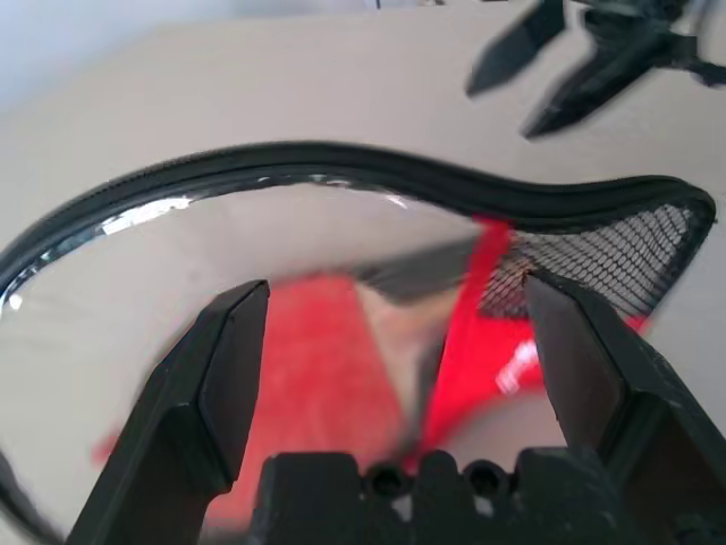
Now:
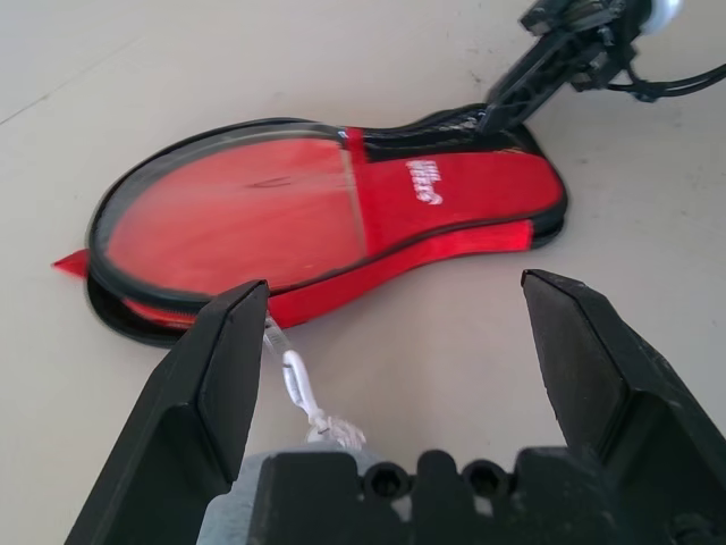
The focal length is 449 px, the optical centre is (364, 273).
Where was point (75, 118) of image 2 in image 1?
[134, 258]
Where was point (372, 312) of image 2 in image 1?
hidden
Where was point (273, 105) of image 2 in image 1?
[322, 228]
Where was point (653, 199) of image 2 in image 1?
out of view
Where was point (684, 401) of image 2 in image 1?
on the gripper
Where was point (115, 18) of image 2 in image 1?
[168, 146]
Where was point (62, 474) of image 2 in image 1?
out of view
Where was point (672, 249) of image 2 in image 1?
out of view
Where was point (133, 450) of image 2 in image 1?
on the gripper
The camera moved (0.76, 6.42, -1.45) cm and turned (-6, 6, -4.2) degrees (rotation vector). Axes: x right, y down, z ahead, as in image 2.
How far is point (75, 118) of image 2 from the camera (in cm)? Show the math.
Match in image 1: (134, 258)
Lens distortion: small
Without the rotation = (134, 258) rotated by (6, -6, 4.2) degrees = (72, 188)
Disparity in y = 188 − 118 = 70 px
Pixels from centre = 188 − 273 = -85 px
Depth = (focal length × move down − pixels from centre × move ahead) ÷ disparity = (449 × 6.42 − (-85) × (-1.45)) ÷ 70 = (2882.58 − 123.25) ÷ 70 = 2759.33 ÷ 70 = 39.4 cm
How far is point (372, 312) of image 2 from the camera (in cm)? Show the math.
Match in image 1: hidden, so can't triangulate
Depth ≈ 24.7 cm
